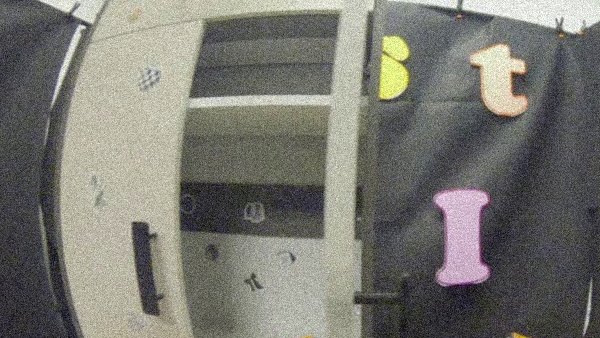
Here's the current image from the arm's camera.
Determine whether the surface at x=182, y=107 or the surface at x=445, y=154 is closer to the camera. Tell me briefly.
Going with the surface at x=182, y=107.
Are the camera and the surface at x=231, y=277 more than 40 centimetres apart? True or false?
true
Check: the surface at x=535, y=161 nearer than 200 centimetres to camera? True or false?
true
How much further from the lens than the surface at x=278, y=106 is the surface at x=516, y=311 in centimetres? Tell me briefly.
Roughly 38.8 centimetres farther from the camera.
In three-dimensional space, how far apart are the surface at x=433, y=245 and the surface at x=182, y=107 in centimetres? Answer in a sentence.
That's roughly 80.2 centimetres.
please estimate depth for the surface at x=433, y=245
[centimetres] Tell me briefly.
93.7 centimetres from the camera.
